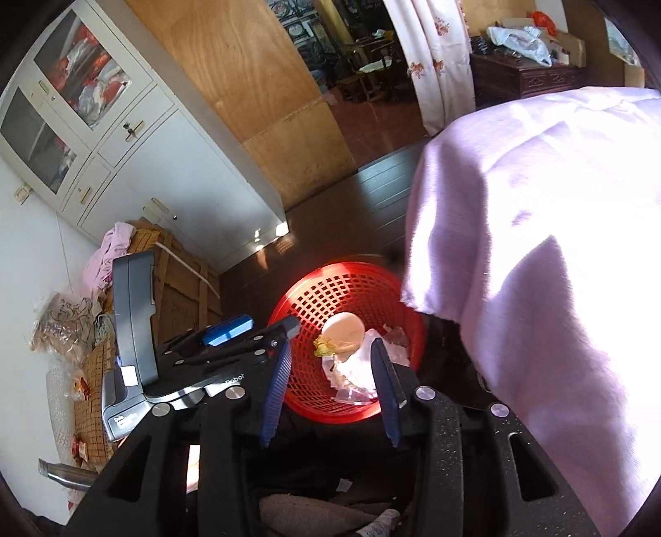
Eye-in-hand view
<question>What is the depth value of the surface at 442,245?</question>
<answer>137 mm.</answer>
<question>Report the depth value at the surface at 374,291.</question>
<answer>352 mm.</answer>
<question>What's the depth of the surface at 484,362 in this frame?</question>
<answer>115 mm.</answer>
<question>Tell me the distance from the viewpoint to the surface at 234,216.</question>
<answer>1105 mm.</answer>
